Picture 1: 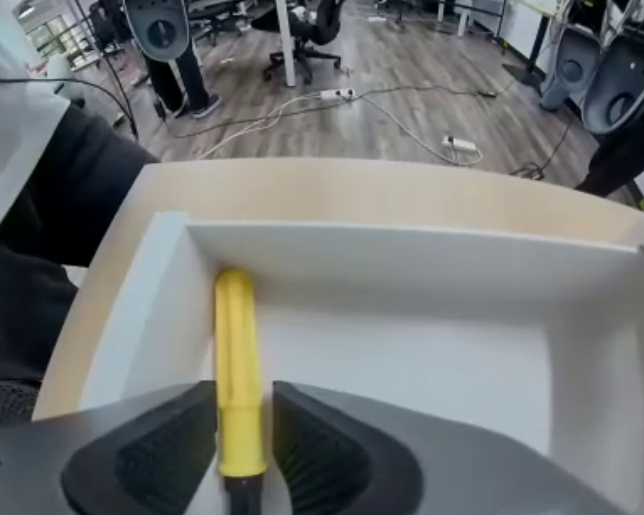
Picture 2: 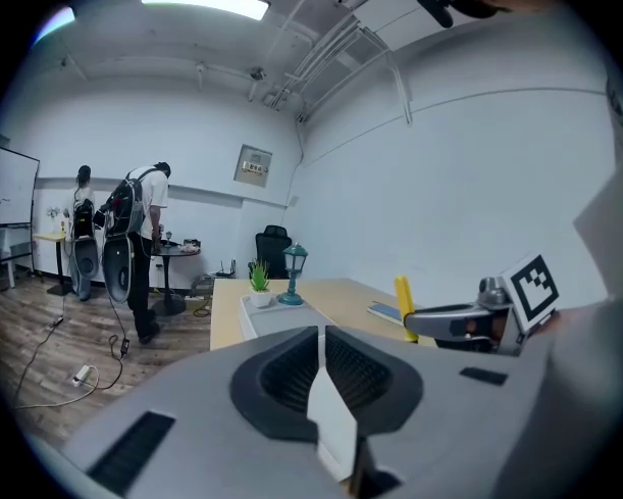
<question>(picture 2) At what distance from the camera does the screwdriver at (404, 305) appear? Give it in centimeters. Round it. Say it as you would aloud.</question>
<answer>Nineteen centimetres.</answer>
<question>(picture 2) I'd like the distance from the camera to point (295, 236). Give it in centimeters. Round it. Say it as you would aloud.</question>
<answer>Two hundred twenty-six centimetres.</answer>
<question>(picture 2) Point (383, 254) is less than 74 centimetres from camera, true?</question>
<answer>No.</answer>
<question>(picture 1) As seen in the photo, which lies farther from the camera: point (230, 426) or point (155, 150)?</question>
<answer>Point (155, 150).</answer>
